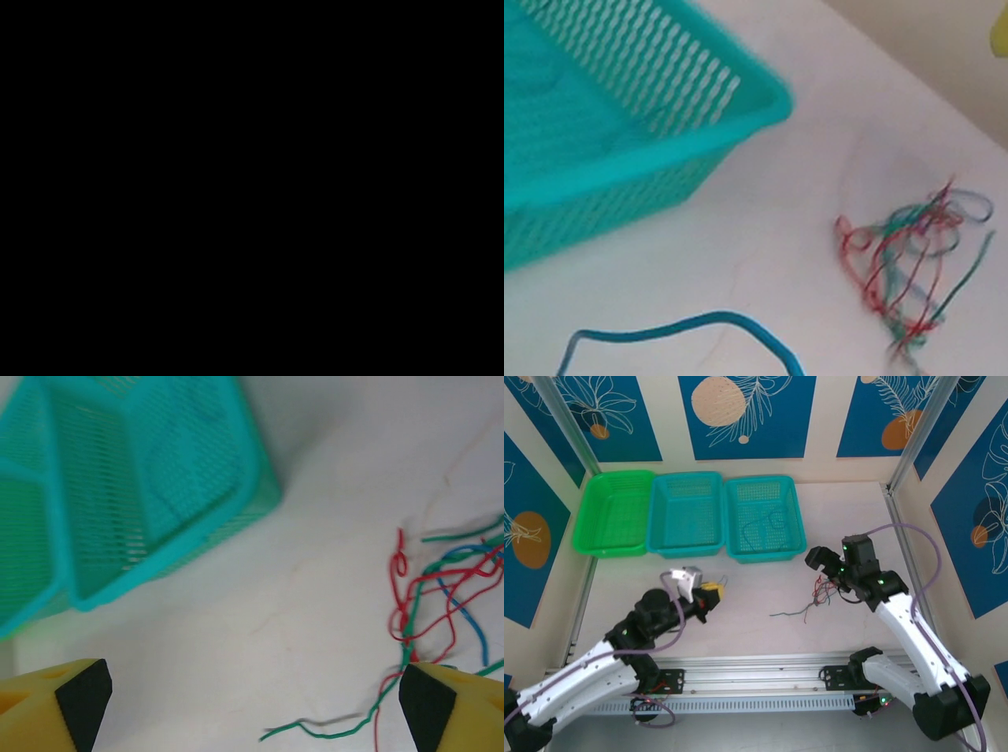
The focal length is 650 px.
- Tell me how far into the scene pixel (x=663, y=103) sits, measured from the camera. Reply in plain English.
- Roughly 18.5 inches from the viewpoint.
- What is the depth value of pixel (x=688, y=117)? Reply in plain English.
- It's about 18.1 inches away.
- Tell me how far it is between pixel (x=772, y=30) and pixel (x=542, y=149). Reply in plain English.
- I get 13.5 inches.
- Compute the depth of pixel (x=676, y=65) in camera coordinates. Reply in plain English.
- Its depth is about 18.1 inches.
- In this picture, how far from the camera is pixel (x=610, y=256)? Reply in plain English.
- Looks like 15.9 inches.
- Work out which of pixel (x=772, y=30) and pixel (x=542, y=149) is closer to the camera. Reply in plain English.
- Pixel (x=542, y=149) is closer.
